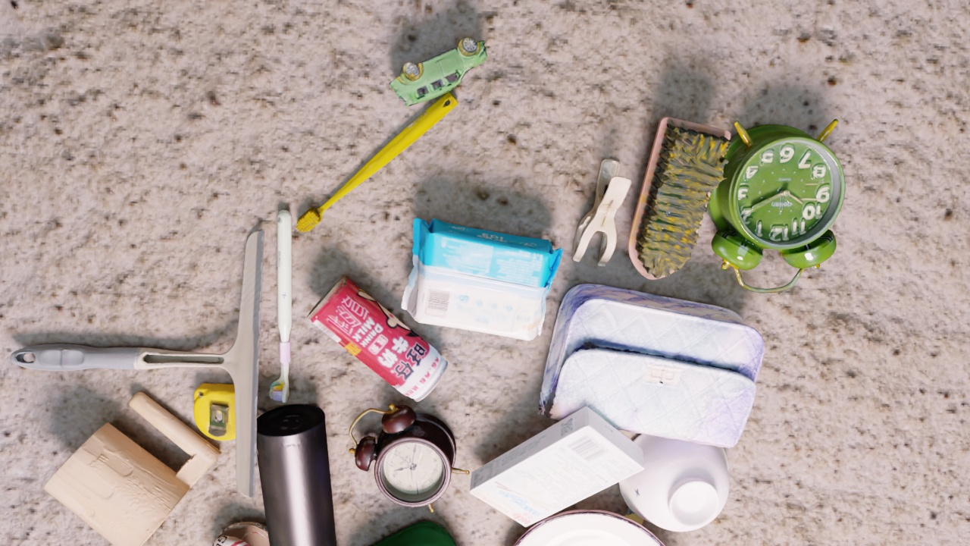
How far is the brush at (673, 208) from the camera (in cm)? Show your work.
Edge pixels: (696, 123), (654, 279)
True size across the view ≈ 14.7 cm
Apparent size = √((696 - 654)² + (279 - 123)²) = 162 px
Focal length ≈ 700 px
Depth = focal length · true size / apparent size = 700 · 14.7 / 162 = 63.5 cm
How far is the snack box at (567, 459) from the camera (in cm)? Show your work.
Edge pixels: (485, 503), (622, 433)
True size across the view ≈ 15.0 cm
Apparent size = √((622 - 485)² + (503 - 433)²) = 154 px
Depth = focal length · true size / apparent size = 700 · 15.0 / 154 = 68.2 cm
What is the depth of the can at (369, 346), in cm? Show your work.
Edge pixels: (325, 294), (437, 383)
True size across the view ≈ 13.6 cm
Apparent size = √((437 - 325)² + (383 - 294)²) = 143 px
Depth = focal length · true size / apparent size = 700 · 13.6 / 143 = 66.6 cm
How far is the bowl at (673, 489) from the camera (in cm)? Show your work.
Edge pixels: (618, 483), (729, 483)
True size across the view ≈ 11.2 cm
Apparent size = 729 - 618 = 111 px
Depth = focal length · true size / apparent size = 700 · 11.2 / 111 = 70.6 cm
